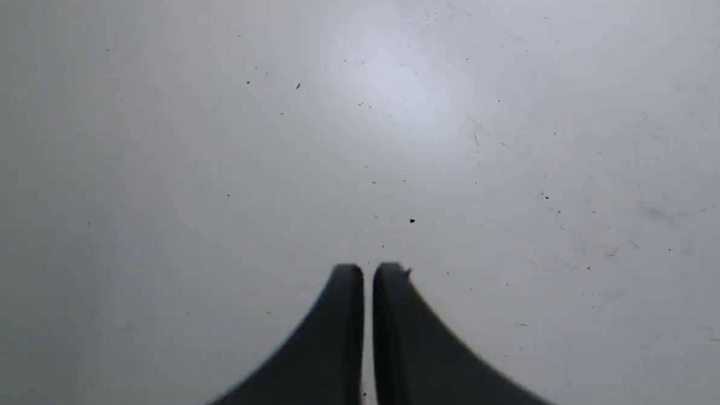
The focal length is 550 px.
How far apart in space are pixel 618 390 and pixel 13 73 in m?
0.365

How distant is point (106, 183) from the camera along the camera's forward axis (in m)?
0.282

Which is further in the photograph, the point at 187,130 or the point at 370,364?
the point at 187,130

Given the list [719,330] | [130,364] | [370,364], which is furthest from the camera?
[719,330]

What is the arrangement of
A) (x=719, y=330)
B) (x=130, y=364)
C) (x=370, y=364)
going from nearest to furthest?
(x=370, y=364)
(x=130, y=364)
(x=719, y=330)

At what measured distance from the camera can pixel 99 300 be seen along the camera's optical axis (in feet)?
0.868

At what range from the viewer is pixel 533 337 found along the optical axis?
30.3 centimetres

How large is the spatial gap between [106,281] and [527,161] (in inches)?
9.61

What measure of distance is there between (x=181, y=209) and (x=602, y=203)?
0.812ft

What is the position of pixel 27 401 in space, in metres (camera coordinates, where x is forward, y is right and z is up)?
(0.246, -0.146, -0.087)

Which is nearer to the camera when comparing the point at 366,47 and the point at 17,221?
the point at 17,221

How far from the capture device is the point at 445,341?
84mm

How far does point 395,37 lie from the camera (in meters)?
0.347

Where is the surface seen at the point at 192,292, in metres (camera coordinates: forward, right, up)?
(0.274, -0.082, -0.044)

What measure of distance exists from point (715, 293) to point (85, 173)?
365 mm

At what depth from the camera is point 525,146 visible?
0.341 metres

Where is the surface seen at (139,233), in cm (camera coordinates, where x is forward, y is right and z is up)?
(27.8, -11.1, -1.5)

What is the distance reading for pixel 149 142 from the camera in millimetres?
293

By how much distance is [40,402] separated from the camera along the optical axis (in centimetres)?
24.8

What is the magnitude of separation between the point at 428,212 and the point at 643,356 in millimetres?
144

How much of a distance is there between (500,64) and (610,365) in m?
0.192

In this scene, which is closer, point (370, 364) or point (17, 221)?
point (370, 364)

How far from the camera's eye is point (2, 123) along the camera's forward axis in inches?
11.05
